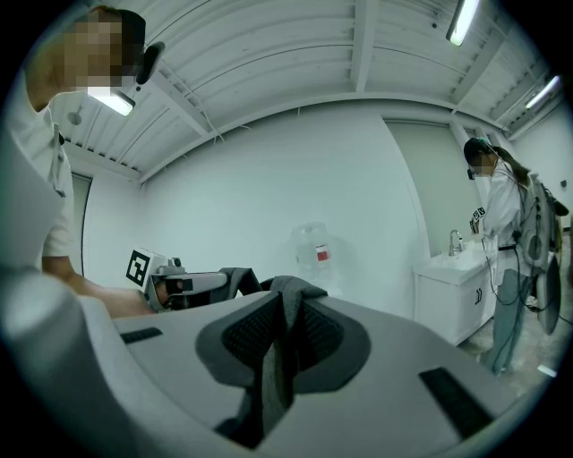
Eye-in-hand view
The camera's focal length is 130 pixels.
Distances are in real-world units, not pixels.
Distance from the point at x=227, y=186 to the point at x=363, y=230?
148.6 centimetres.
What's the z-distance of the point at x=227, y=186 from the camera?
144.8 centimetres.
Tell which is farther away: the point at x=312, y=241 or the point at x=197, y=114.
The point at x=197, y=114.
Between the point at x=210, y=199 and the point at x=335, y=267, what's the distance?
154.6 centimetres.
Do you think the point at x=363, y=230 or the point at x=187, y=243 is closer to the camera?
The point at x=363, y=230.
